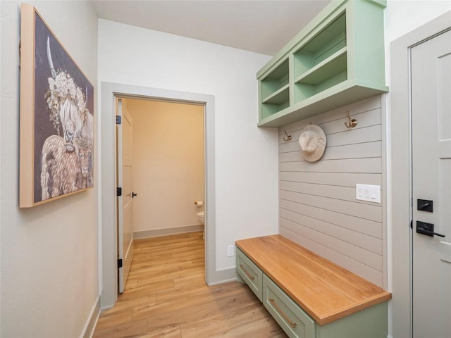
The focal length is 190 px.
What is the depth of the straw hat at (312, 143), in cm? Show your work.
Edge pixels: (312, 124), (312, 162)
Physical size ≈ 34.2 cm
Apparent size = 162 - 124 = 38 px
Depth = focal length * physical size / apparent size = 190 * 34.2 / 38 = 171.0 cm
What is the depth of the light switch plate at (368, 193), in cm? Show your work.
Edge pixels: (355, 193), (380, 193)
Physical size ≈ 17.2 cm
Apparent size = 380 - 355 = 25 px
Depth = focal length * physical size / apparent size = 190 * 17.2 / 25 = 130.7 cm
